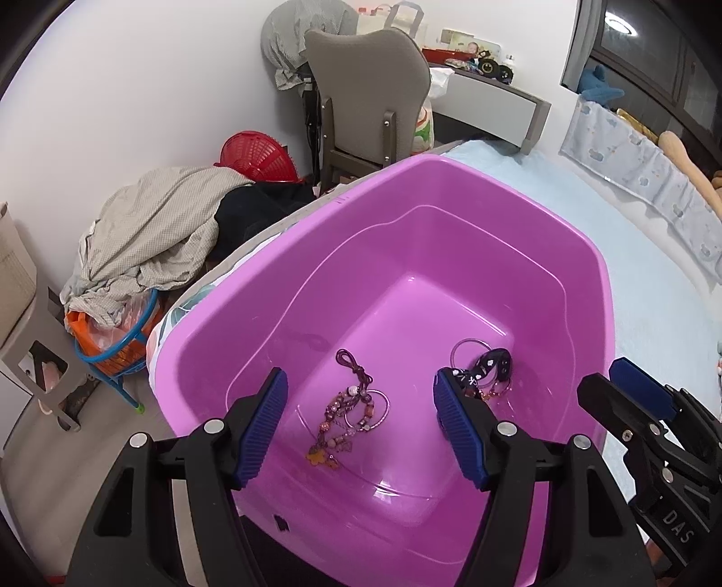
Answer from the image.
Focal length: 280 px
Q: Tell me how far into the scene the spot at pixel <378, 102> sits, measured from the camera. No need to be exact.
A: About 66 cm.
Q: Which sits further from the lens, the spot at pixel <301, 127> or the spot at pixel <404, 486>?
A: The spot at pixel <301, 127>.
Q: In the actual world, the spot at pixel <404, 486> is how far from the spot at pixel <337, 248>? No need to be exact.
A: About 25 cm.
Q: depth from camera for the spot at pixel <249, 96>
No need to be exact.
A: About 85 cm.
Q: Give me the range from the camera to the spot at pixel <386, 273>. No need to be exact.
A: About 35 cm.
